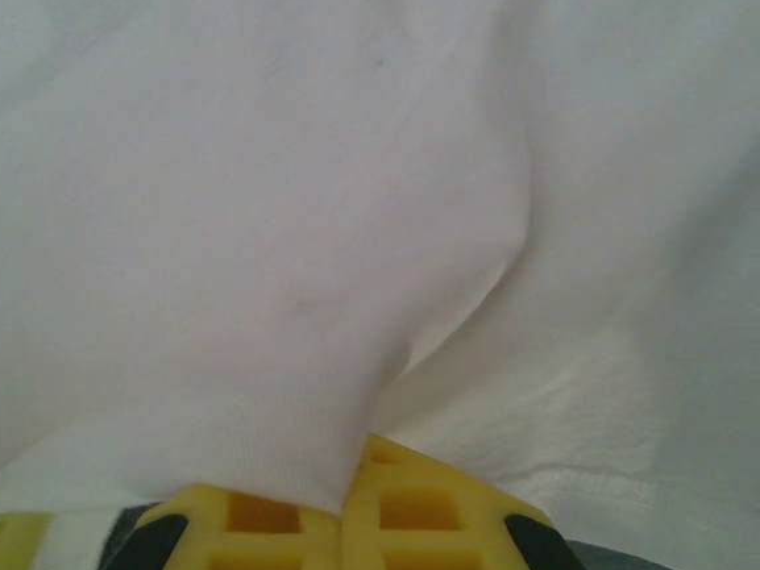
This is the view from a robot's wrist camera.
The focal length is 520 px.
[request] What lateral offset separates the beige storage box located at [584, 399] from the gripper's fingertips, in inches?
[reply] No beige storage box in view, so I can't say.
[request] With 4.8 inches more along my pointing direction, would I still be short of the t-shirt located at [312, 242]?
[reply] no
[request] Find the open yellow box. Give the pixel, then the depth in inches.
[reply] I'd need a view that shows the open yellow box, and this one doesn't.
